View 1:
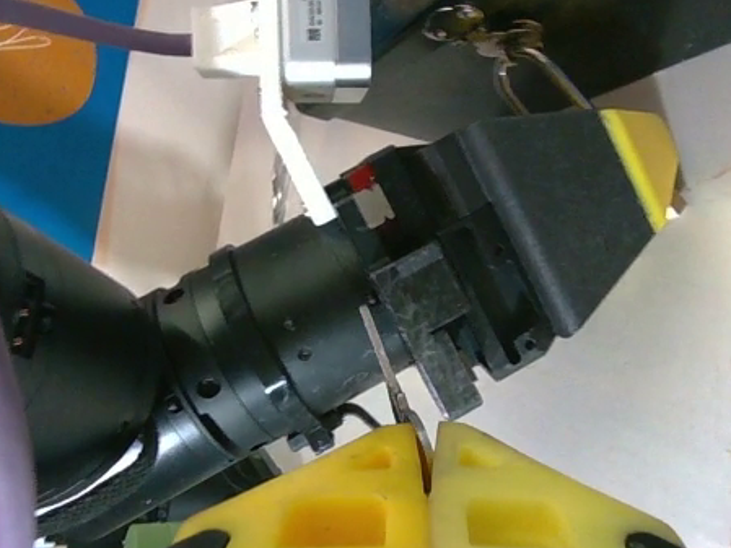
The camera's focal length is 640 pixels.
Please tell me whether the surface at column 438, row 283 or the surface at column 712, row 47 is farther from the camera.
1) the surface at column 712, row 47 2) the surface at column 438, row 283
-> 1) the surface at column 712, row 47
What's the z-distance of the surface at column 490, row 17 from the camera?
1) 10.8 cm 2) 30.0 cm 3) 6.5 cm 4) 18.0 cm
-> 4) 18.0 cm
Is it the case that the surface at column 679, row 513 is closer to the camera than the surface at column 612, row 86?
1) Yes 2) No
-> 1) Yes
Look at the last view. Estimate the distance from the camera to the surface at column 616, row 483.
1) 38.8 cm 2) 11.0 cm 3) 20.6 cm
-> 3) 20.6 cm
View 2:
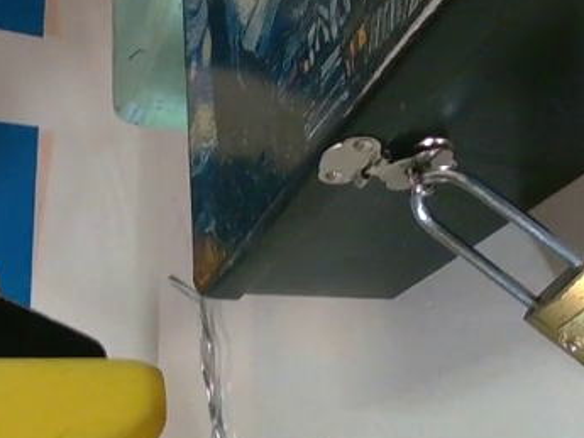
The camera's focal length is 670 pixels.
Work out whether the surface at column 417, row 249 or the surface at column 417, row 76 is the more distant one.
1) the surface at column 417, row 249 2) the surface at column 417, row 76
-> 1) the surface at column 417, row 249
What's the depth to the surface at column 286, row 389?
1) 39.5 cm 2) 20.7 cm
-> 1) 39.5 cm
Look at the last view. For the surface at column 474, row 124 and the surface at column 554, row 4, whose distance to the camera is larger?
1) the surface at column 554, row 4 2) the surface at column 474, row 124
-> 2) the surface at column 474, row 124
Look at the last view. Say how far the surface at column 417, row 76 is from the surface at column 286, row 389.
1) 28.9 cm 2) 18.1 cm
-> 1) 28.9 cm
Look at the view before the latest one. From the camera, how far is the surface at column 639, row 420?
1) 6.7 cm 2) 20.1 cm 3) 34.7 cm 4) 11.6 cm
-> 2) 20.1 cm
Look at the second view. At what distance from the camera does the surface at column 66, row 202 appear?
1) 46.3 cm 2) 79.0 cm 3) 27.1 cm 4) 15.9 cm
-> 2) 79.0 cm
